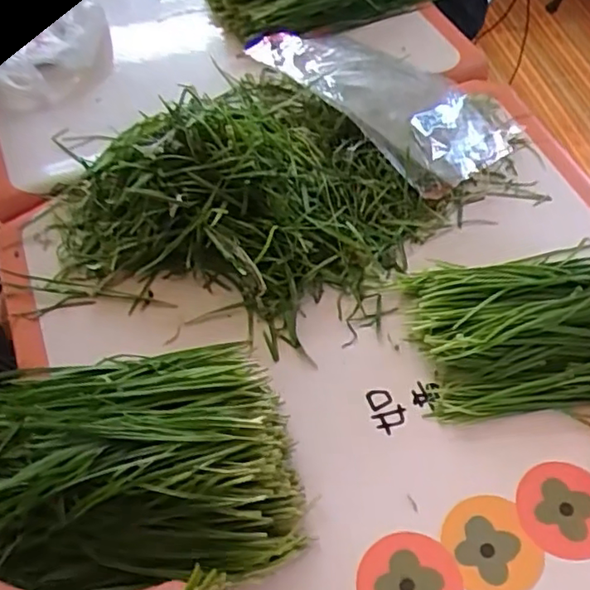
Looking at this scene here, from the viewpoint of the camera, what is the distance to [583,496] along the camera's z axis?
0.615 metres

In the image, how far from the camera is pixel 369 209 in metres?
0.773

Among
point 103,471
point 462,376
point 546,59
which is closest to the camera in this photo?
point 103,471

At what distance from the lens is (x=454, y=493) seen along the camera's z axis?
61.5 cm

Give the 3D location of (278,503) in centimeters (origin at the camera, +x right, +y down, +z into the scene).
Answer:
(-1.6, 19.9, 57.7)

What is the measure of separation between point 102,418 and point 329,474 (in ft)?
0.769

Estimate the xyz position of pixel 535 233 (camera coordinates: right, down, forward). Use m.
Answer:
(0.314, -0.081, 0.788)

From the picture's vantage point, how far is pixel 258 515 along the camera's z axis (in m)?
0.569

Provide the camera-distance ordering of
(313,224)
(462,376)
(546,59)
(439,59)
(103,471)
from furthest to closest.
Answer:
1. (546,59)
2. (439,59)
3. (313,224)
4. (462,376)
5. (103,471)

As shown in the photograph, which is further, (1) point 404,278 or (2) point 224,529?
(1) point 404,278

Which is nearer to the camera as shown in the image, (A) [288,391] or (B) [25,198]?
(A) [288,391]

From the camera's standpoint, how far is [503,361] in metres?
0.677

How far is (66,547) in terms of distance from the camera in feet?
1.832

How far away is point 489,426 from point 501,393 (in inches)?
1.57

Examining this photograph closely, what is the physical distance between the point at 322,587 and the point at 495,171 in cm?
58.7

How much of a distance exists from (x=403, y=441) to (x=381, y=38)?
0.652m

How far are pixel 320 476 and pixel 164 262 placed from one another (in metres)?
0.321

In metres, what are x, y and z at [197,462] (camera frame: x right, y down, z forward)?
(-0.088, 0.151, 0.544)

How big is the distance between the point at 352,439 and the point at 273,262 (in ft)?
0.747

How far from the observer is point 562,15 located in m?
2.167

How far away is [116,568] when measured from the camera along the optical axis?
55.3 cm

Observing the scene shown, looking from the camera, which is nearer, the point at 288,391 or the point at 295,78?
the point at 288,391

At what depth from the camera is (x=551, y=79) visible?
6.488 ft
